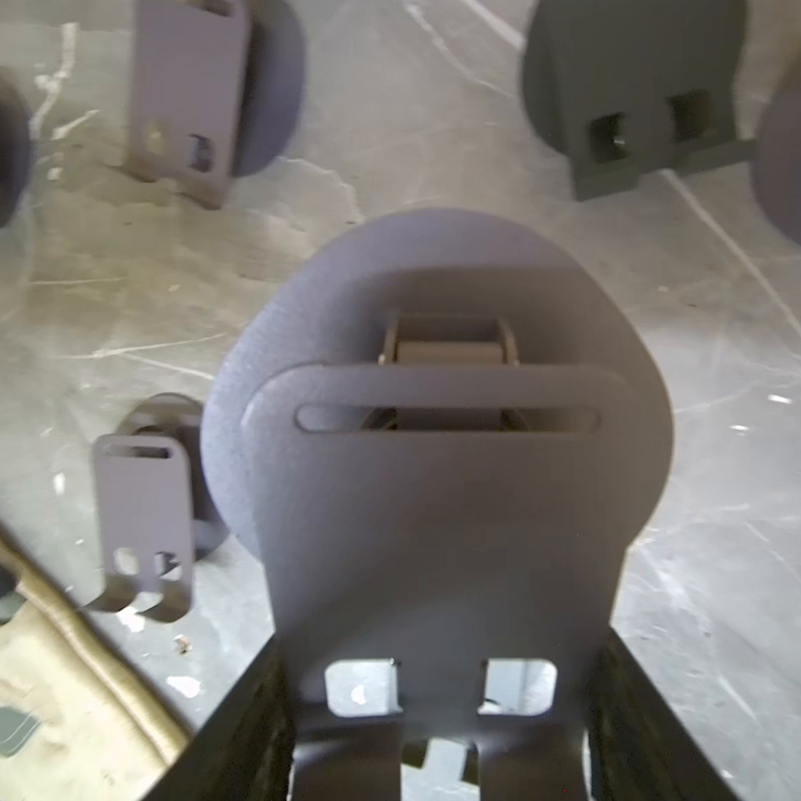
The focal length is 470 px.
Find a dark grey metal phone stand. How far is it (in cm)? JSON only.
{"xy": [402, 557], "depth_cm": 6.7}
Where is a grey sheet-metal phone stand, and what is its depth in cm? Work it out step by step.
Location: (633, 43)
Opposite edges: (521, 87), (732, 82)
Apparent size = √((732 − 521)² + (87 − 82)²) = 211 px
Actual size ≈ 7.7 cm
Depth = focal length × actual size / apparent size = 470 × 7.7 / 211 = 17.2 cm
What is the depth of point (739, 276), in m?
0.182
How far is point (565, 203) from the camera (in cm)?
19.5
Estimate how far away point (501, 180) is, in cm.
20.0
